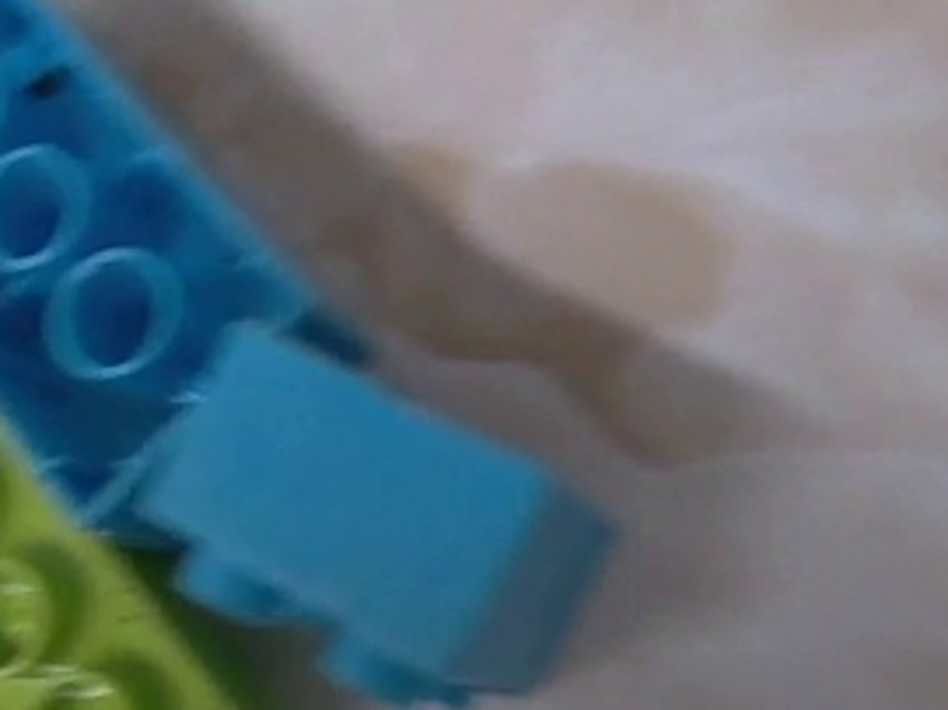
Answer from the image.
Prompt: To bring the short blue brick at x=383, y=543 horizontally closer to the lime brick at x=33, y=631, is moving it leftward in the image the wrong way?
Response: no

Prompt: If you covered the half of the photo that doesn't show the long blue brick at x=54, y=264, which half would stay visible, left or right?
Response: left

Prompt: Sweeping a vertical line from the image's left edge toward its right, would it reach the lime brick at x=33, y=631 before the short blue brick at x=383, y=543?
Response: yes

